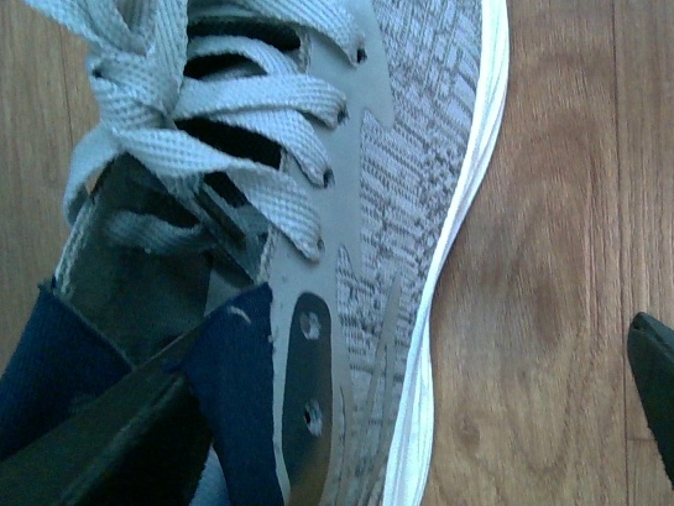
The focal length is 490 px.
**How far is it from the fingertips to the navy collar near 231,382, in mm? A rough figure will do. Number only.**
44

